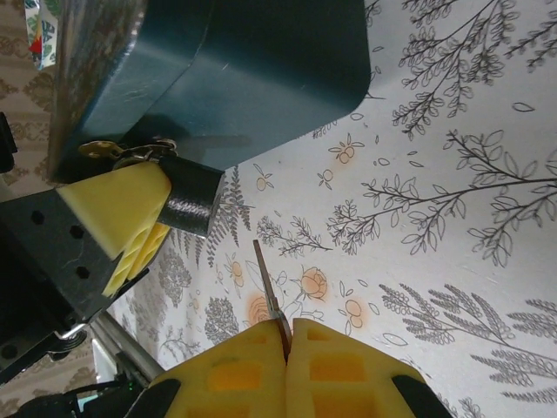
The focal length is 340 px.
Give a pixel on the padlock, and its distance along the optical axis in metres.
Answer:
(193, 198), 0.147 metres

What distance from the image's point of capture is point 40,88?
60.3cm

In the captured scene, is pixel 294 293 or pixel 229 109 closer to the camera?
pixel 229 109

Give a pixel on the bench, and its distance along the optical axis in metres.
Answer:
(452,218), 0.122 metres

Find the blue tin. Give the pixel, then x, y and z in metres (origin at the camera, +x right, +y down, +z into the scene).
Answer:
(261, 52), at (-0.005, -0.041, 0.089)

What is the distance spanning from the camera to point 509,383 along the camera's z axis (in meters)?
0.11

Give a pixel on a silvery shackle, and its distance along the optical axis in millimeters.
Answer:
(144, 152), 145 millimeters

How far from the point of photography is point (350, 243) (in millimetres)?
158

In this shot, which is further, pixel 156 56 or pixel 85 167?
pixel 85 167

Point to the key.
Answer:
[268, 292]

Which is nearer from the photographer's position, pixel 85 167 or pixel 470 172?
pixel 470 172

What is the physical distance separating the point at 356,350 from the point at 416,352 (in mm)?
83

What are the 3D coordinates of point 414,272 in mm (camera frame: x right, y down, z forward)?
(53, 25, 135)

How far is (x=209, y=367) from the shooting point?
0.223ft

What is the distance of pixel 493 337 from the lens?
0.12 m

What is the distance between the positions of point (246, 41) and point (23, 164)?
676mm

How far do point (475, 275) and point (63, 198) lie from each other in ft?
0.51

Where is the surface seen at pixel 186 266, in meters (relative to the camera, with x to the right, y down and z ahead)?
(-0.082, 0.050, 0.296)

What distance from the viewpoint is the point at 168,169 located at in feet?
0.48

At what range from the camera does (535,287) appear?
105 millimetres

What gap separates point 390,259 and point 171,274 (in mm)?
239

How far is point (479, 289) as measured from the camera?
0.387 ft
